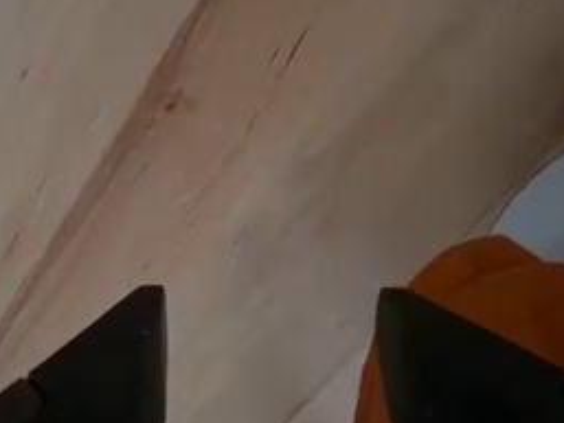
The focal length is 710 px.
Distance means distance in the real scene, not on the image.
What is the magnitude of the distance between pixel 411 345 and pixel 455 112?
0.144 metres

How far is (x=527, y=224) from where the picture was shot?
25.4 cm

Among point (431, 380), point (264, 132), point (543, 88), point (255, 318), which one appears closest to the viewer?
point (431, 380)

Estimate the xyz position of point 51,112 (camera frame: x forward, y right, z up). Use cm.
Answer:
(17.6, -5.9, 2.5)

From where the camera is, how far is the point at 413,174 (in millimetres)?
236

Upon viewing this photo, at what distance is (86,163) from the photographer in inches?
7.46

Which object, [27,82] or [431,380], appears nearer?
[431,380]

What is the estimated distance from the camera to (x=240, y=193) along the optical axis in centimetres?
21.5

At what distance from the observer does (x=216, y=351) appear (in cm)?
26.0

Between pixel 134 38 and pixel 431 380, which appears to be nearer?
pixel 431 380

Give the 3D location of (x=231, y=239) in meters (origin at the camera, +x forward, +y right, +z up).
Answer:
(0.226, -0.017, -0.009)

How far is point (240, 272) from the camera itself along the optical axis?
0.238 metres

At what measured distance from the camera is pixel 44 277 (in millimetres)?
209

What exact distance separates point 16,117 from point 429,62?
0.116m

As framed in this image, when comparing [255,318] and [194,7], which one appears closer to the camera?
[194,7]

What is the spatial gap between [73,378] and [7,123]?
11.9cm

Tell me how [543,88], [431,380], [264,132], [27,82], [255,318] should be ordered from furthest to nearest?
[255,318] → [543,88] → [264,132] → [27,82] → [431,380]

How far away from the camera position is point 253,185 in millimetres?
215

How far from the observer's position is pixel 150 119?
0.188m

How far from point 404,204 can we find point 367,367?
0.077 m

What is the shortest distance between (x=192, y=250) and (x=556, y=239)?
0.393 ft

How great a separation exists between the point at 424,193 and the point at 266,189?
58 millimetres

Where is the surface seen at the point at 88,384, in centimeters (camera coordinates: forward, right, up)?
(7.1, -2.0, -1.8)
